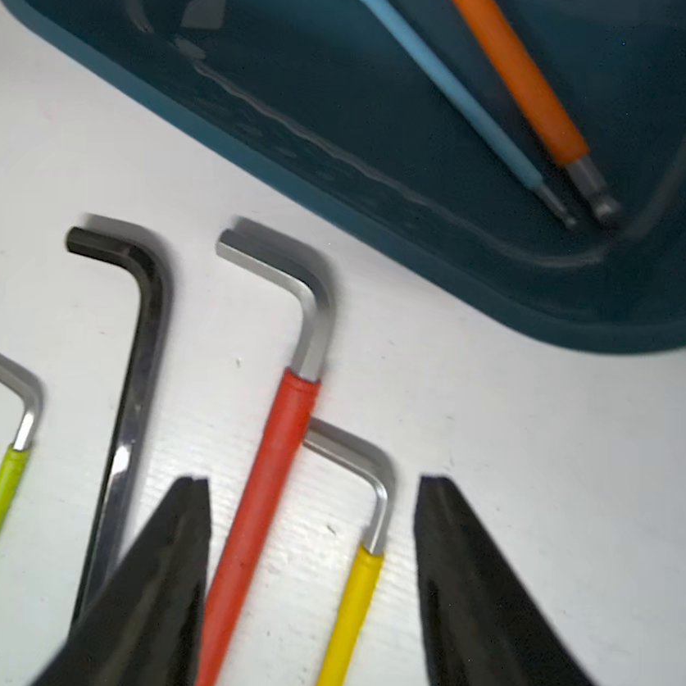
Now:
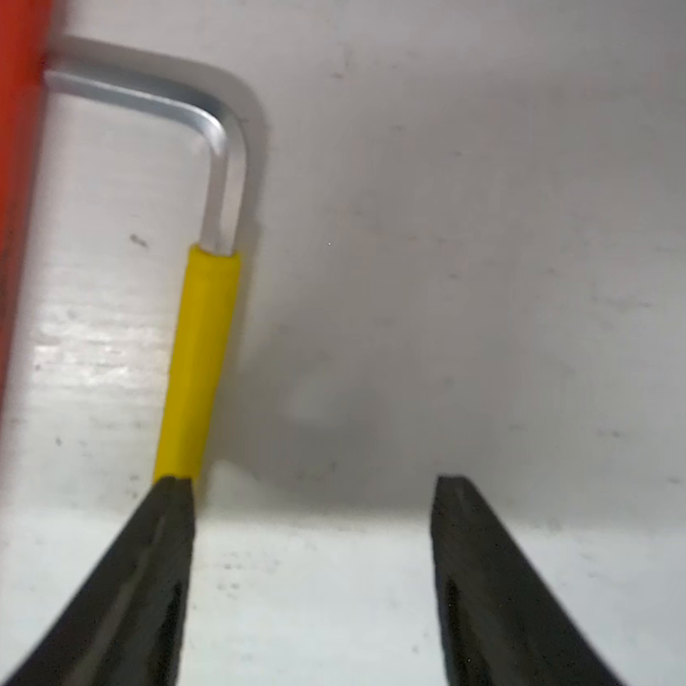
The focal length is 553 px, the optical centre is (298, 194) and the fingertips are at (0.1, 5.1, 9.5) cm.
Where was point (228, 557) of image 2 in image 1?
out of view
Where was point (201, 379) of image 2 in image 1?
[353, 624]
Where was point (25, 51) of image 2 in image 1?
[298, 432]
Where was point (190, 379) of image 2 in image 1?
[348, 621]
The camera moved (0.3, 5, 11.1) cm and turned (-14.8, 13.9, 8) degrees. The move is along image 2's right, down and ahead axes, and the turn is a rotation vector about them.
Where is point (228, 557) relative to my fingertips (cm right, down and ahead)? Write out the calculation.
Same point in image 1: out of view, so can't triangulate
Depth ≈ 11.5 cm
Right of the camera ≈ -1.5 cm
Down from the camera ≈ 7.1 cm
Offset = (right, down, depth) − fingertips = (-1.5, 7.1, 11.5) − (0.1, 5.1, 9.5) = (-1.6, 2.0, 2.0) cm
Would the fingertips close on that exact spot? no
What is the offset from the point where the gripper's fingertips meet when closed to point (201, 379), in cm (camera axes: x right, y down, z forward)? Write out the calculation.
Same point in image 1: (353, 624)
Lens distortion: small, but non-square pixels can throw off triangulation
Depth ≈ 10.1 cm
Right of the camera ≈ -1.8 cm
Down from the camera ≈ 3.2 cm
Offset = (right, down, depth) − fingertips = (-1.8, 3.2, 10.1) − (0.1, 5.1, 9.5) = (-1.9, -1.9, 0.6) cm
Would the fingertips close on that exact spot? maybe
